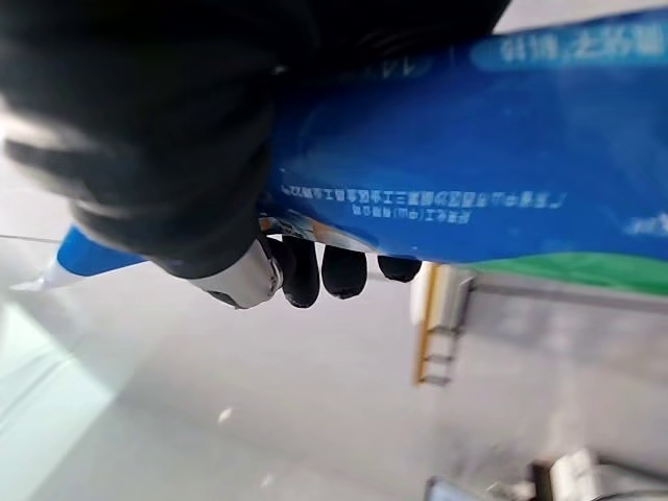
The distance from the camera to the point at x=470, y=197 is 7 centimetres.
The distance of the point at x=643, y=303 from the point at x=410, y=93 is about 55 centimetres.
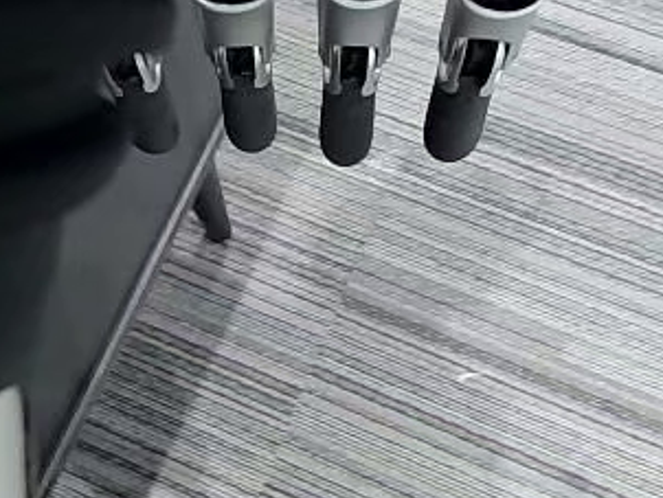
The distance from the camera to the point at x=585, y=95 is 67 centimetres.
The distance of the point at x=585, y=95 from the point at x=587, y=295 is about 19 centimetres.
